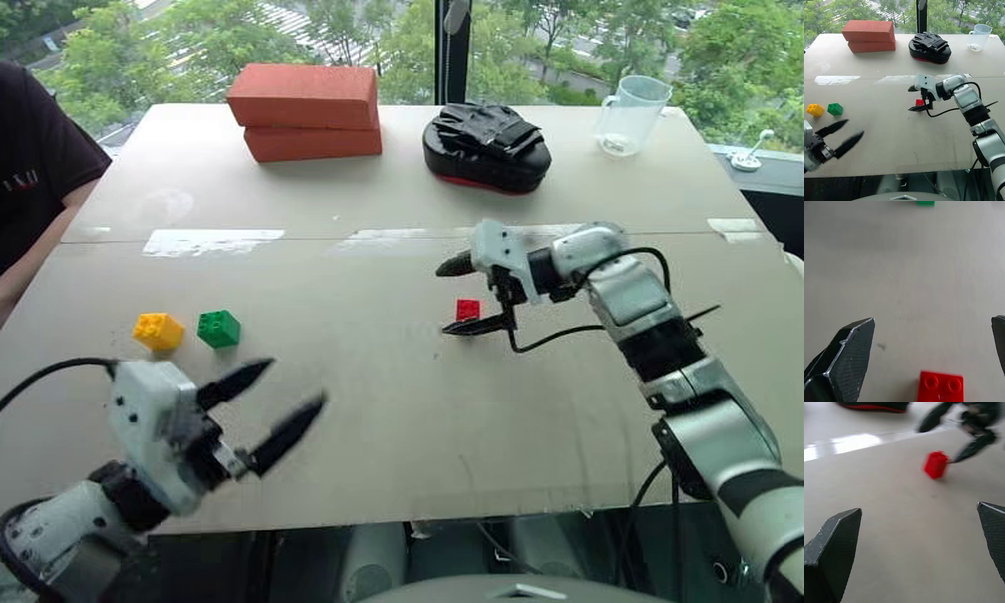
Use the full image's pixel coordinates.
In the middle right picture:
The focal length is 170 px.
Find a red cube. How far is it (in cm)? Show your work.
Pixel: (940, 389)
Edge pixels: (918, 388), (963, 388)
Apparent span = 963 - 918 = 45 px
Actual span ~ 3.1 cm
Distance = focal length * actual span / apparent span = 170 * 3.1 / 45 = 11.7 cm
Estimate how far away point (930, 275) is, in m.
0.210
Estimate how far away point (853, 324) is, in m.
0.083
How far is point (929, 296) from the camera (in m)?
0.194
